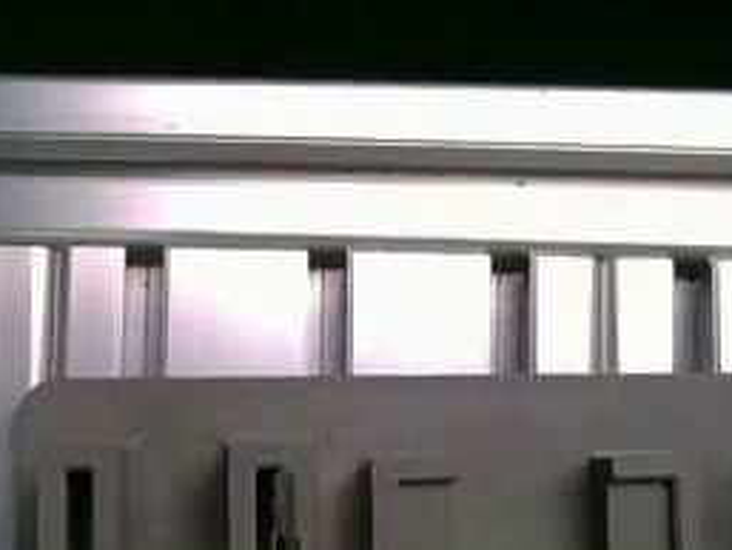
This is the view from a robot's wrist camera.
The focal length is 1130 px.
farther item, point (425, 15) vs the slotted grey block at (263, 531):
point (425, 15)
